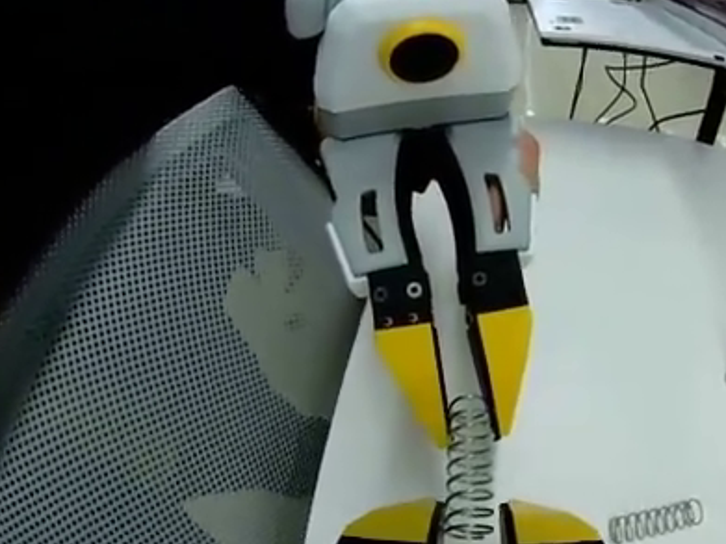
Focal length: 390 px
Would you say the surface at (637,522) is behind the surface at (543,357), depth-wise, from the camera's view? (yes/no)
No.

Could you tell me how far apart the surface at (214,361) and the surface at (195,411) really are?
Around 29 mm.

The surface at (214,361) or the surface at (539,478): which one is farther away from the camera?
The surface at (214,361).

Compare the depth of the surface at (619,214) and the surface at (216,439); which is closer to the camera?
The surface at (216,439).

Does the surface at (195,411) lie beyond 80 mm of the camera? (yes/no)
Yes.

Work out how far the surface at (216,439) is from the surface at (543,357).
Around 198 mm.

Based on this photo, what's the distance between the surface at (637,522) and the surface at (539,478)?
Around 61 mm.

